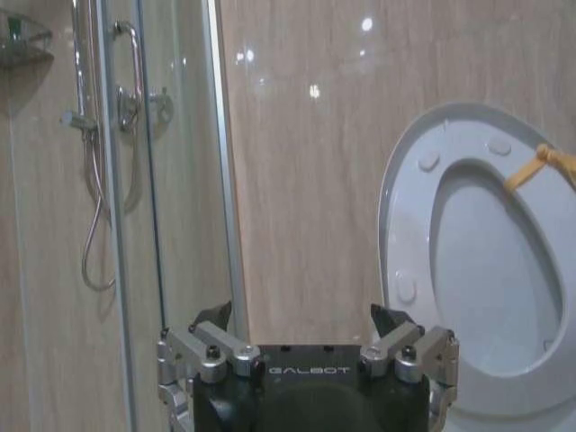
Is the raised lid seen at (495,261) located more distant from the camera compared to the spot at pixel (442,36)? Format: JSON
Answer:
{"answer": false}
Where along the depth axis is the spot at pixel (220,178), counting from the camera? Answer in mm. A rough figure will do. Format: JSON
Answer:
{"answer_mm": 887}
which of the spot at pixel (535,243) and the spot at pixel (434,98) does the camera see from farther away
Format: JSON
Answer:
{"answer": "spot at pixel (434,98)"}
